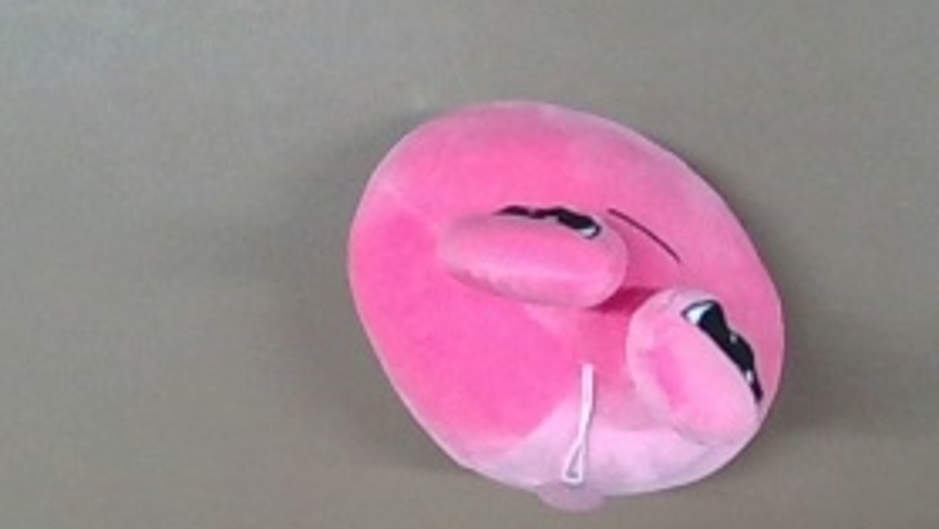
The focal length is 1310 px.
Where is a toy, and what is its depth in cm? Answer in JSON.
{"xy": [570, 311], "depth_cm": 45.4}
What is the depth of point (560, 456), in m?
0.495
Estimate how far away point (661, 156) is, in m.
0.525
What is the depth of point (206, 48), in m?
0.574
